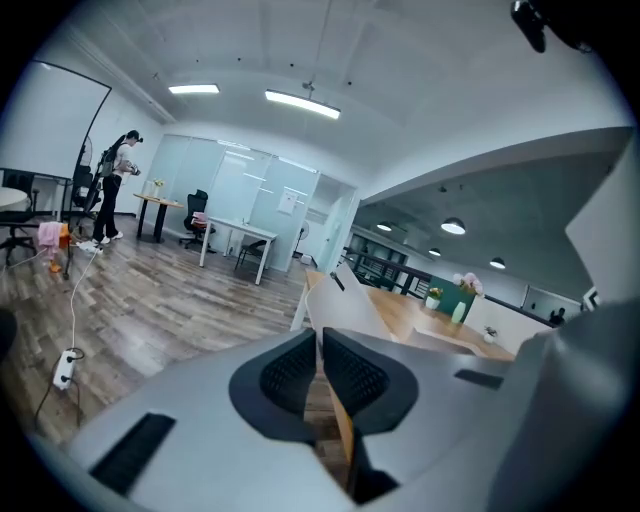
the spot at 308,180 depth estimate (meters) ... 3.102
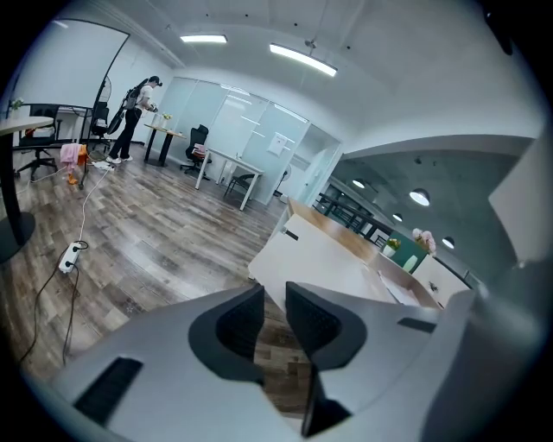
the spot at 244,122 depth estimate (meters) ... 2.681
